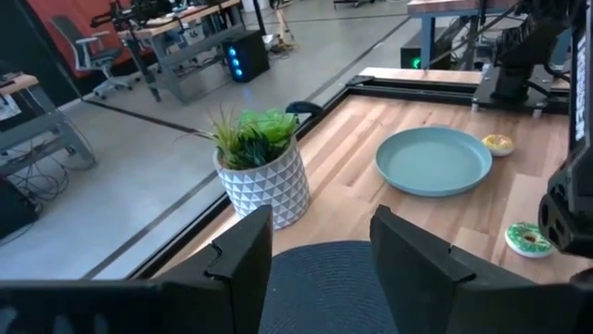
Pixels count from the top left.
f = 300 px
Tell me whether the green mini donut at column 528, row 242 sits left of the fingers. No.
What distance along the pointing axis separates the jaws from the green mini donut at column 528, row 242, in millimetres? 220mm.
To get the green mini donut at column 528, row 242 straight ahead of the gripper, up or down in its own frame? Down.
